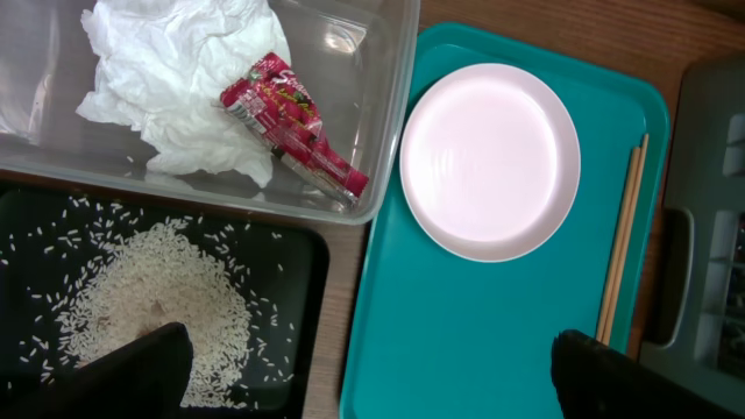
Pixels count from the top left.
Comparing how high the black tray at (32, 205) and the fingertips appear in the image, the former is higher.
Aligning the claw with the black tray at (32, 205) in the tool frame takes 0.270 metres left and 0.054 metres down.
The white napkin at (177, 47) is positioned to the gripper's left.
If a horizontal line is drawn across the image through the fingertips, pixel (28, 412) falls below it.
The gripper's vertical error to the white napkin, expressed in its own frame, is 0.059 metres up.
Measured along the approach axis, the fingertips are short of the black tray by 0.197 metres.
